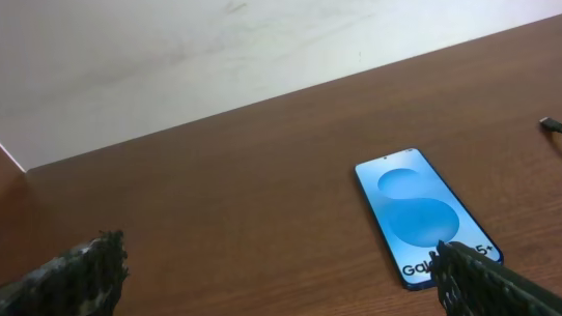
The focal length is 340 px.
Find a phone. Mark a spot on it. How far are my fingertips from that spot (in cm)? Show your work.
Where the fingertips would meet: at (282, 256), depth ≈ 9.5 cm
Phone: at (424, 218), depth ≈ 29.2 cm
Forward = object depth - fingertip depth = 29.2 - 9.5 = 19.7 cm
Right of the fingertips ≈ 12.2 cm
Down from the fingertips ≈ 3.7 cm
Straight-line distance = √(forward² + right² + down²) = √(19.7² + 12.2² + 3.7²) = 23.5 cm
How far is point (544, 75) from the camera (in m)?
0.438
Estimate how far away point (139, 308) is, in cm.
30.9
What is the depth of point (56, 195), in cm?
55.2
